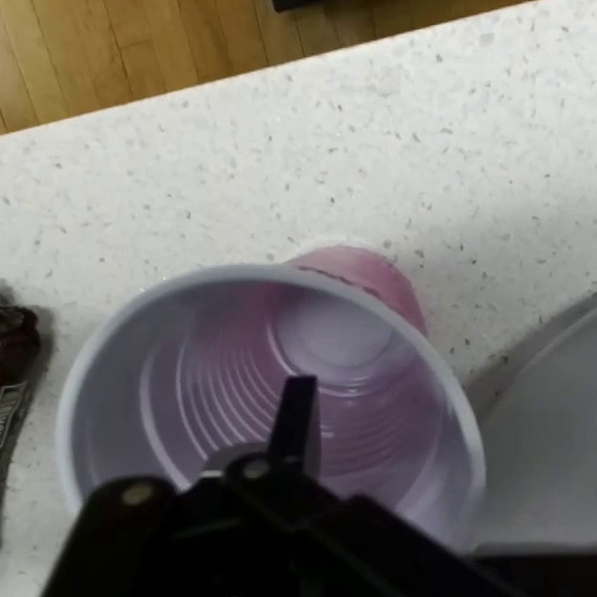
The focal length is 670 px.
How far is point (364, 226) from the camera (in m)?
0.245
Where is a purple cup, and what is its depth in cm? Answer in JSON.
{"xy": [185, 364], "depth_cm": 18.6}
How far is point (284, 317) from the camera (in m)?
0.255
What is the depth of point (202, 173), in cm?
24.6
